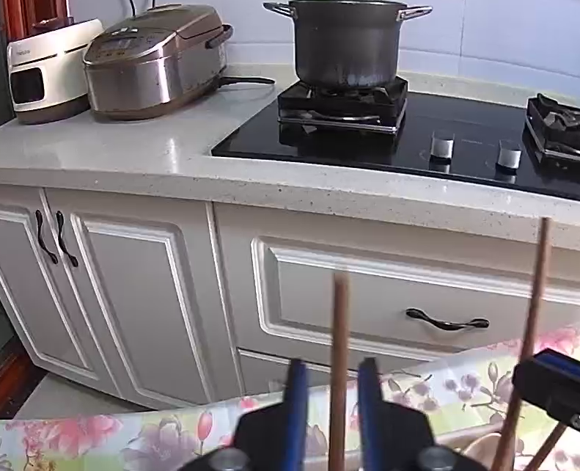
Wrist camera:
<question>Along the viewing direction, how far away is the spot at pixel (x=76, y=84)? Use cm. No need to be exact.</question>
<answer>95 cm.</answer>
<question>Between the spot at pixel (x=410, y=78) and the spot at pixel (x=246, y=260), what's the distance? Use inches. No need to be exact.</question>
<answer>25 in.</answer>
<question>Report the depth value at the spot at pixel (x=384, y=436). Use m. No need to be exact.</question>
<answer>0.09 m.</answer>
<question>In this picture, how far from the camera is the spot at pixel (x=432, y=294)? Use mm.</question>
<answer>647 mm.</answer>
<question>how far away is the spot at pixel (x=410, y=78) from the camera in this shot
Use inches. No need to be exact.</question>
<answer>40 in.</answer>
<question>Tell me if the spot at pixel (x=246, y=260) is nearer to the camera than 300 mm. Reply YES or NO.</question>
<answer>NO.</answer>
